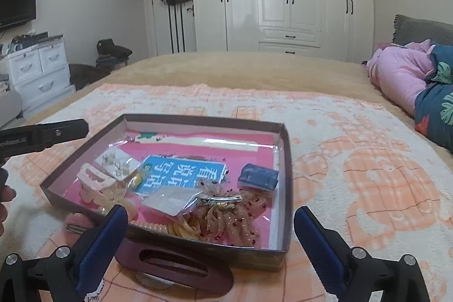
Q: In the horizontal range covered by the small blue packet @ (253, 176) and the blue printed card @ (164, 171), is the blue printed card @ (164, 171) at the right or left end?
A: left
Q: For someone standing across from the camera and looking straight back at it, is the blue printed card @ (164, 171) to the left or right of the small blue packet @ (253, 176)?
A: right
